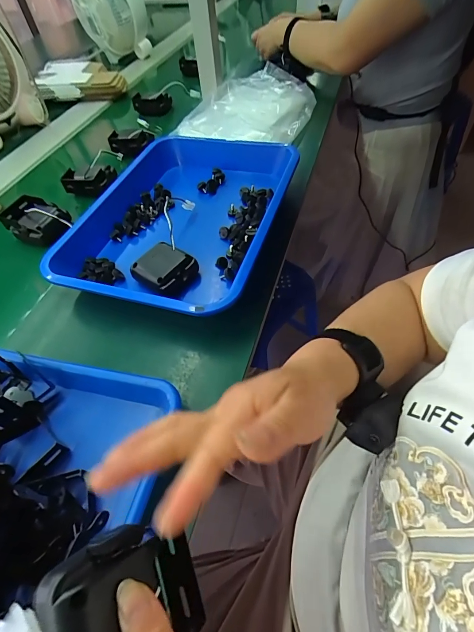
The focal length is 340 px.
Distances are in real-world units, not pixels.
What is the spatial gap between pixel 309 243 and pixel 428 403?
1070mm

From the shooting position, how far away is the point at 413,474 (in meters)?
0.223

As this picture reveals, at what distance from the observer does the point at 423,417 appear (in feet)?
0.809

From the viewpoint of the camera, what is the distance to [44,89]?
848 mm

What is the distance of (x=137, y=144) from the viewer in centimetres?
65.5

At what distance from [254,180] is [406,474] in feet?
1.684

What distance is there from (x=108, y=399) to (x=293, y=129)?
59.2 centimetres

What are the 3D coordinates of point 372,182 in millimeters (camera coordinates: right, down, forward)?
(376, -371, 934)

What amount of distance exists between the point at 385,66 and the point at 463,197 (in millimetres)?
922

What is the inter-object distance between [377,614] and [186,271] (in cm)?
35.9

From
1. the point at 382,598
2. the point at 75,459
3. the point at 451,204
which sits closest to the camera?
the point at 382,598

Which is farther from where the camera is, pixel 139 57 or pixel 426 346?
pixel 139 57

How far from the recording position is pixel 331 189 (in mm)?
1017

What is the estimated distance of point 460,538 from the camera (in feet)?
0.623

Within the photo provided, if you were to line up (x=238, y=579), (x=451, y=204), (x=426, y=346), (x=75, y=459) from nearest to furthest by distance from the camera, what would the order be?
(x=75, y=459) → (x=426, y=346) → (x=238, y=579) → (x=451, y=204)

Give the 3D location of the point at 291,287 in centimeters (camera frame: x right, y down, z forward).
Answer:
(13.7, -7.0, 84.3)

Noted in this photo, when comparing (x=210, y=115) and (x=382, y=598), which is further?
(x=210, y=115)

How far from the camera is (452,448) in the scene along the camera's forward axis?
8.56 inches

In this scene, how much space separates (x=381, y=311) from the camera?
1.099ft

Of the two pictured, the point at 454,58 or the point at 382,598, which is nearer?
the point at 382,598

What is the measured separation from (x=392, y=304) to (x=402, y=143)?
0.738 m

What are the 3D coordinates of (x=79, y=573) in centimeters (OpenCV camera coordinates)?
(-7.8, 12.8, 16.7)

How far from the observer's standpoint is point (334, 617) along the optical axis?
12.00 inches
